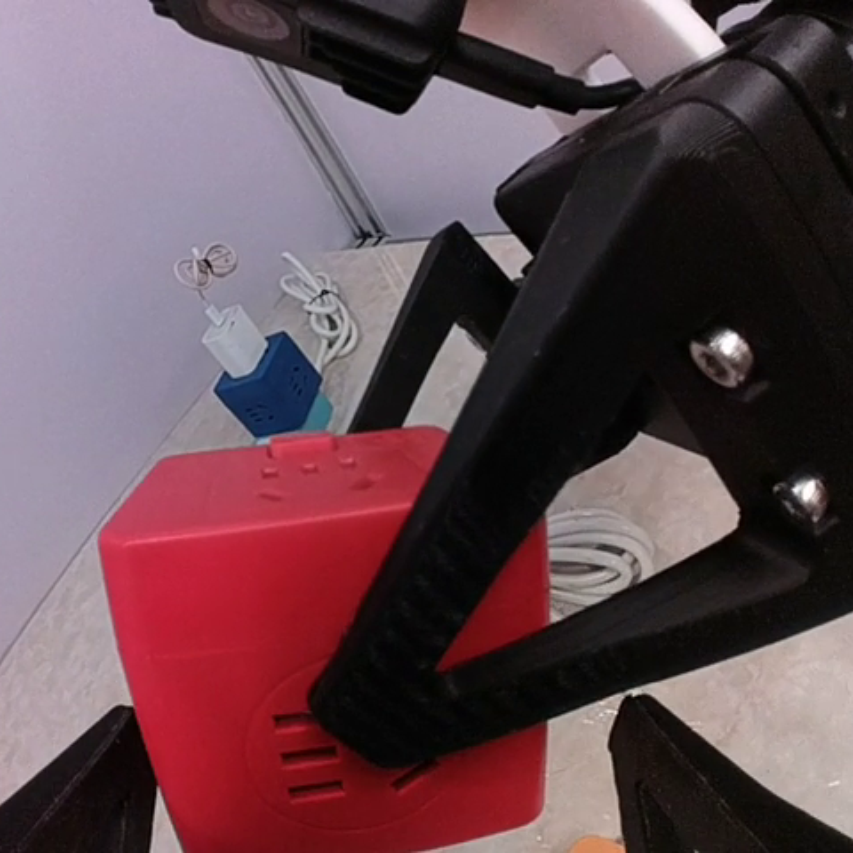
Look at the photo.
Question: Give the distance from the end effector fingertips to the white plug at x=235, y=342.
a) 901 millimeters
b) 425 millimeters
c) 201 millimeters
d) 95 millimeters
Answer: b

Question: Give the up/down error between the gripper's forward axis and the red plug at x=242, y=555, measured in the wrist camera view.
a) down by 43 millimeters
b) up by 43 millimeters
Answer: b

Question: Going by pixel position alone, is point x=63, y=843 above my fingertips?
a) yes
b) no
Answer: b

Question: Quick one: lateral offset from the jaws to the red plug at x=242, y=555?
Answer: Left by 16 millimeters.

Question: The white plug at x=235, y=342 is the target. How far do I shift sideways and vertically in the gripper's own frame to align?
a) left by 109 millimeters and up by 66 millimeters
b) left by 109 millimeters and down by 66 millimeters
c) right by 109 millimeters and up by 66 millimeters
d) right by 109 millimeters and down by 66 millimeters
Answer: b

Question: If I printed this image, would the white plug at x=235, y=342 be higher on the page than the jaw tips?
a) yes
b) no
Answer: a

